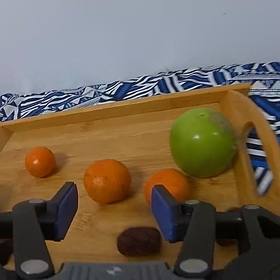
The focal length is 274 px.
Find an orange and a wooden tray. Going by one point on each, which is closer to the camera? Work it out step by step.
Orange: pixel (107, 181), depth ≈ 21.9 cm
Wooden tray: pixel (118, 113), depth ≈ 34.0 cm
Comparison: 21.9 < 34.0
Closer: orange
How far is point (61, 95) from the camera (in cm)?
50.2
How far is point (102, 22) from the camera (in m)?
0.466
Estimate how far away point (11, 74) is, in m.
0.574
